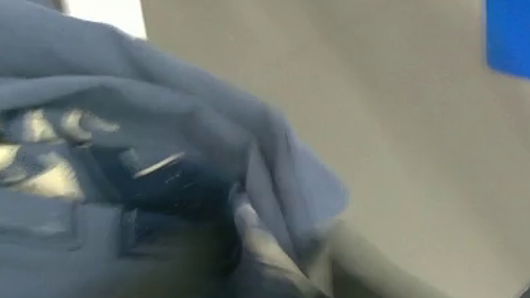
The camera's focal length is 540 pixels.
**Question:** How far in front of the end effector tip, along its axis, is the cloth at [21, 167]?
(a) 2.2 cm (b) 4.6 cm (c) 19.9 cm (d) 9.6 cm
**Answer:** b

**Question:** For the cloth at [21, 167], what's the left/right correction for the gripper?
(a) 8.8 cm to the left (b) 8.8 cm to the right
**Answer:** a

